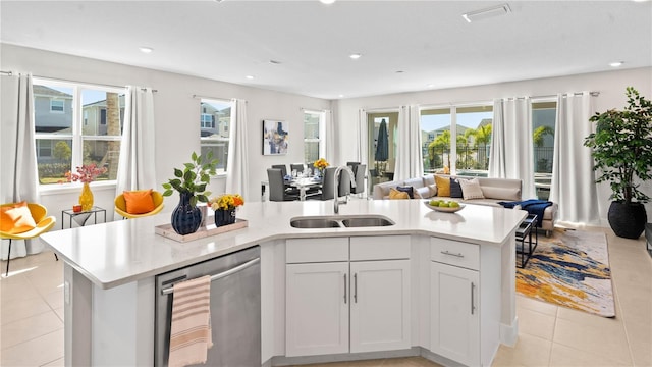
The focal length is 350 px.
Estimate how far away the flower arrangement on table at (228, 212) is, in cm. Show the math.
Edge pixels: (208, 203), (243, 203)
Physical size ~ 21.3 cm
Size in pixels = 243 - 208 = 35 px
Distance from the camera = focal length * physical size / size in pixels = 350 * 21.3 / 35 = 213.0 cm
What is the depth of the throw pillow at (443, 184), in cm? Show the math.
Edge pixels: (442, 175), (442, 197)
Physical size ~ 40.9 cm
Size in pixels = 197 - 175 = 22 px
Distance from the camera = focal length * physical size / size in pixels = 350 * 40.9 / 22 = 650.7 cm
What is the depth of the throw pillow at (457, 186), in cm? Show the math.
Edge pixels: (456, 178), (457, 198)
Physical size ~ 36.2 cm
Size in pixels = sqrt((457 - 456)**2 + (198 - 178)**2) = 20 px
Distance from the camera = focal length * physical size / size in pixels = 350 * 36.2 / 20 = 633.5 cm
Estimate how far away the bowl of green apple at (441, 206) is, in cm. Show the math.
Edge pixels: (424, 202), (464, 207)
Physical size ~ 31.1 cm
Size in pixels = sqrt((464 - 424)**2 + (207 - 202)**2) = 40 px
Distance from the camera = focal length * physical size / size in pixels = 350 * 31.1 / 40 = 272.1 cm
